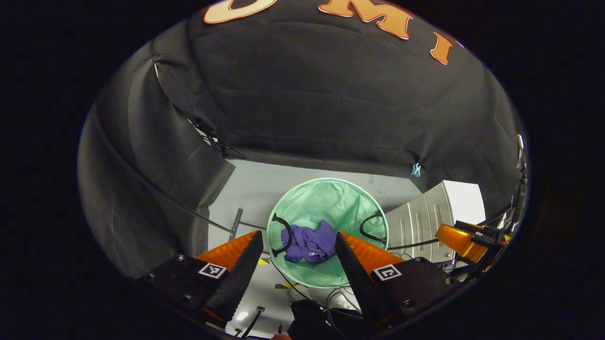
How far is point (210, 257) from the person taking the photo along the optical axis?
3.06 inches

